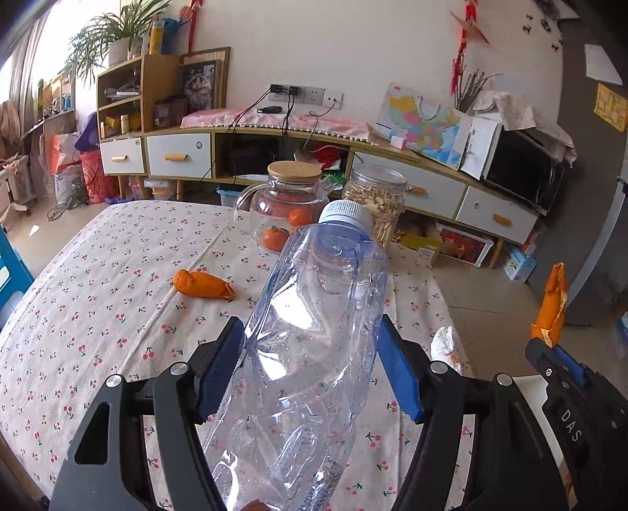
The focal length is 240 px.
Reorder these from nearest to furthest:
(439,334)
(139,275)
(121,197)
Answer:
(439,334)
(139,275)
(121,197)

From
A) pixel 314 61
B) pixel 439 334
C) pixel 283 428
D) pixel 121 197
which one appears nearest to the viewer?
pixel 283 428

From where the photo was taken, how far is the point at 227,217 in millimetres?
445

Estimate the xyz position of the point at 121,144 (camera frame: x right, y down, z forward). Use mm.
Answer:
(-932, -576, 826)

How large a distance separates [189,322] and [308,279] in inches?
8.64

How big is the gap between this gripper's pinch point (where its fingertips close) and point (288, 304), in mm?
28

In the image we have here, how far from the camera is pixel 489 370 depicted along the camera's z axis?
0.564m

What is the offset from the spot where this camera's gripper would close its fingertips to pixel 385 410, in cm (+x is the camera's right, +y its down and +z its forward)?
(7.9, 12.0, 7.5)

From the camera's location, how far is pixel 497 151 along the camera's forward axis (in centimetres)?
63.0

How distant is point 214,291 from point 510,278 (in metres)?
1.393

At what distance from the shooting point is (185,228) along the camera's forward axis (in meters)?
0.403

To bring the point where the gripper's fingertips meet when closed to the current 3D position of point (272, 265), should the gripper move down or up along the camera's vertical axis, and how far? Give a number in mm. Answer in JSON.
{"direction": "up", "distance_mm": 27}

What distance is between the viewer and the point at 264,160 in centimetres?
91.5

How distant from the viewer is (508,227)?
0.832m

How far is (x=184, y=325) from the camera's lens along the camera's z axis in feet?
0.847

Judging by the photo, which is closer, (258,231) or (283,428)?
(283,428)

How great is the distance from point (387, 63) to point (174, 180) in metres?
1.121

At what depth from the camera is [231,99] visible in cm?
96.1

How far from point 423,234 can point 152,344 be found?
1.110 meters

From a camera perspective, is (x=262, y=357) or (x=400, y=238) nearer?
(x=262, y=357)

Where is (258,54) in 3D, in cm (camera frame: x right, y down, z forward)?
(-23.5, -95.5, 80.4)

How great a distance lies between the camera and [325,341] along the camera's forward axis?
3.83 inches

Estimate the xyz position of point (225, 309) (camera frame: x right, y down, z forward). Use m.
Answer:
(-0.105, 0.062, 0.288)

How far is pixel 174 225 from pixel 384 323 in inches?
17.10

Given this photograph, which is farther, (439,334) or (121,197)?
(121,197)

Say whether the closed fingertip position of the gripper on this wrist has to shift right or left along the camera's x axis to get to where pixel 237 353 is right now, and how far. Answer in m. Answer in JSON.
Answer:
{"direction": "left", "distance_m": 0.031}

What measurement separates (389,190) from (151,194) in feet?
4.058
